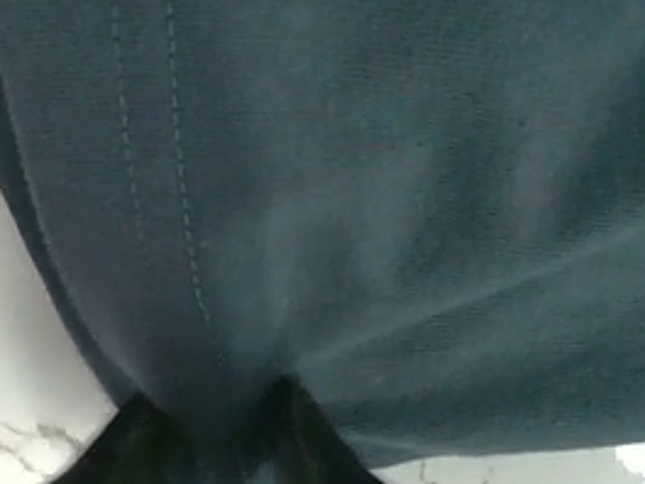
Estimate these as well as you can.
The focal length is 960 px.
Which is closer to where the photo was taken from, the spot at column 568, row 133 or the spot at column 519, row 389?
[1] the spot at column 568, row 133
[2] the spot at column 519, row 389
1
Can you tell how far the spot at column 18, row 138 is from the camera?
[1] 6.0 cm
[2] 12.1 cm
2
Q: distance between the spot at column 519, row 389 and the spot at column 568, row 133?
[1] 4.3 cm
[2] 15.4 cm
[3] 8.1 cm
1
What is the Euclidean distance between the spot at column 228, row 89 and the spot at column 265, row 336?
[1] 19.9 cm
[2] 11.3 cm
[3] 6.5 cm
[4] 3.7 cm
4
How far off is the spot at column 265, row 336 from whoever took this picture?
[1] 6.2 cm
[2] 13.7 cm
2
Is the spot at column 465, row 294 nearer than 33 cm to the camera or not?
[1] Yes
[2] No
1
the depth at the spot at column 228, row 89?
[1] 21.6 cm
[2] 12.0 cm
2
